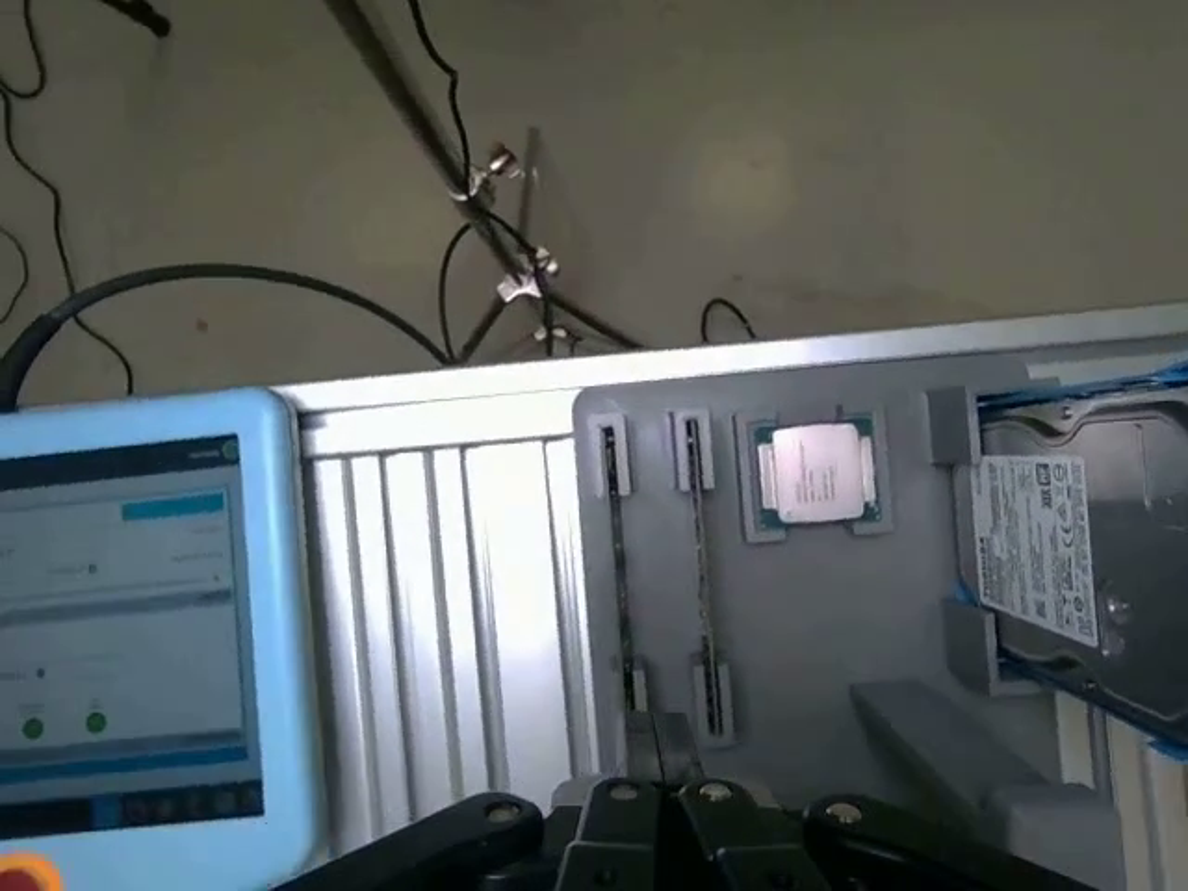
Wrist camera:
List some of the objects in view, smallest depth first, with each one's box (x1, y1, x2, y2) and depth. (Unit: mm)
light blue tablet: [0, 390, 323, 891], 314 mm
gray plastic fixture tray: [575, 356, 1058, 806], 330 mm
metal tripod stand: [325, 0, 642, 364], 350 mm

